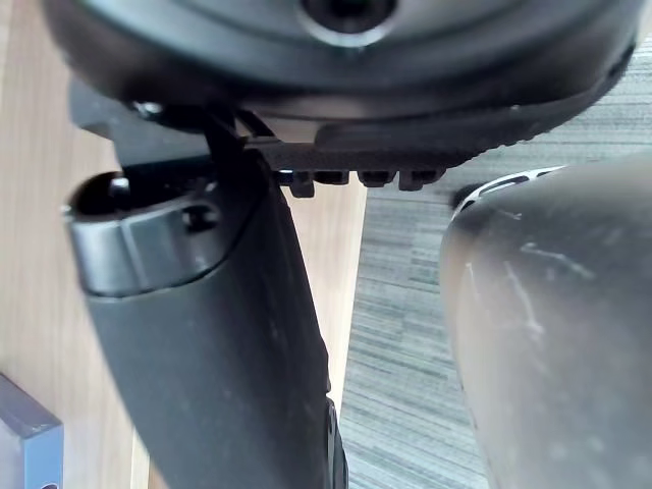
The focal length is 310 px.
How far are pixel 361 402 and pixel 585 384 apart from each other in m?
0.673

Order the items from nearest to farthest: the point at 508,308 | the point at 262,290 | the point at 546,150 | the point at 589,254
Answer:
the point at 262,290 → the point at 589,254 → the point at 508,308 → the point at 546,150

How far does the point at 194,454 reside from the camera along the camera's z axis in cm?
5.6

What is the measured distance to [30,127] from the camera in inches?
12.93

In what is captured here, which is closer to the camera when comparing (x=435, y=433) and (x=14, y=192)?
(x=14, y=192)

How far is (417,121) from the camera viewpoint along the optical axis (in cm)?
5.1

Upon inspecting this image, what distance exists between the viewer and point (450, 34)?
3.8 cm

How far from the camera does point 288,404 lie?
0.210 feet

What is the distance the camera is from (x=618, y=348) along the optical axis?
71 mm

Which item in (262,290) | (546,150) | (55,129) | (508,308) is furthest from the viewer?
(546,150)

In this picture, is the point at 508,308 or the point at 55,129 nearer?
the point at 508,308

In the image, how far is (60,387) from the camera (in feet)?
1.115

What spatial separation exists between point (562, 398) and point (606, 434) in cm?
1.4

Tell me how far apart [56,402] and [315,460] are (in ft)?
1.439

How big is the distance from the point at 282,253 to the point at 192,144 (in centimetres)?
2.6

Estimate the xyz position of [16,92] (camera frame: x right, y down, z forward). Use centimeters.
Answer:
(-36.2, -17.8, 34.0)

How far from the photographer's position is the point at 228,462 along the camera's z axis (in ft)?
0.190

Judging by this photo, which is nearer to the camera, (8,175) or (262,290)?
(262,290)

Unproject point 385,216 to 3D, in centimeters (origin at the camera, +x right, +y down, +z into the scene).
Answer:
(10.6, -6.4, 62.3)

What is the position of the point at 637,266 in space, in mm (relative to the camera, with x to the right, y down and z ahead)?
(76, 5, 76)

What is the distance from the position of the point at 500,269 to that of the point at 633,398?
0.062 meters

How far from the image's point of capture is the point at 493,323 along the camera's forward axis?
0.385ft

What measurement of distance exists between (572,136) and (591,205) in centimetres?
50.6
